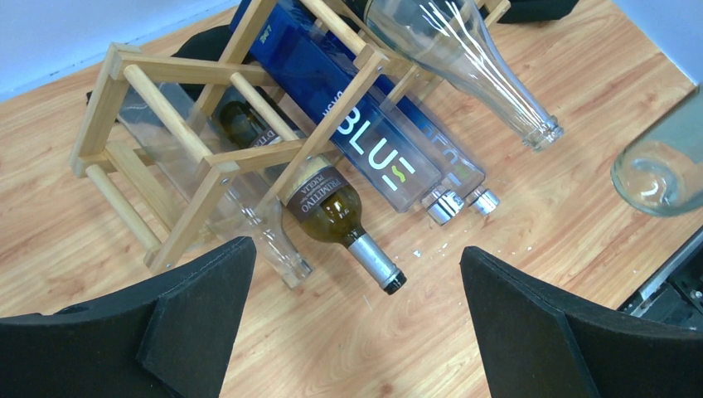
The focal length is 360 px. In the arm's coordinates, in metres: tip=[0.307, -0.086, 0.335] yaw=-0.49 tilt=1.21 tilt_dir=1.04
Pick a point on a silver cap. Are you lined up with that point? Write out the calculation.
Silver cap: pixel (448, 205)
Going straight down, the gripper lands at: (331, 301)
Error right in the picture ~ 0.102 m
Error up in the picture ~ 0.081 m
Picture right, in the arm's axes = (cos(yaw), sin(yaw)) = (cos(-0.49), sin(-0.49)) = (0.882, -0.471)
Picture up, in the arm's axes = (-sin(yaw), cos(yaw)) = (0.471, 0.882)
Move = error right * picture right + error up * picture up = 0.102 * (0.882, -0.471) + 0.081 * (0.471, 0.882) = (0.128, 0.023) m
Goal = tip + move = (0.307, -0.086) + (0.128, 0.023) = (0.435, -0.063) m
Distance to move = sqrt(0.128**2 + 0.023**2) = 0.130 m
Lined up (within 0.02 m)? 0.130 >= 0.02, so no
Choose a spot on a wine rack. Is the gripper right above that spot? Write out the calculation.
Wine rack: pixel (104, 157)
Going straight down, the gripper lands at: (331, 301)
Error right in the picture ~ -0.210 m
Error up in the picture ~ 0.105 m
Picture right, in the arm's axes = (cos(yaw), sin(yaw)) = (cos(-0.49), sin(-0.49)) = (0.882, -0.471)
Picture up, in the arm's axes = (-sin(yaw), cos(yaw)) = (0.471, 0.882)
Move = error right * picture right + error up * picture up = -0.210 * (0.882, -0.471) + 0.105 * (0.471, 0.882) = (-0.136, 0.192) m
Goal = tip + move = (0.307, -0.086) + (-0.136, 0.192) = (0.171, 0.106) m
Distance to move = sqrt((-0.136)**2 + 0.192**2) = 0.235 m
Lined up (within 0.02 m)? 0.235 >= 0.02, so no
